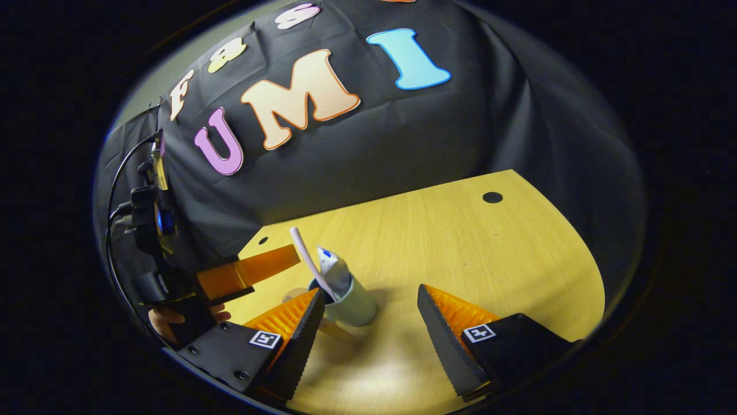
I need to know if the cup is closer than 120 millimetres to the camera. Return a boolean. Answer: False
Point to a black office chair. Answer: Black office chair not visible
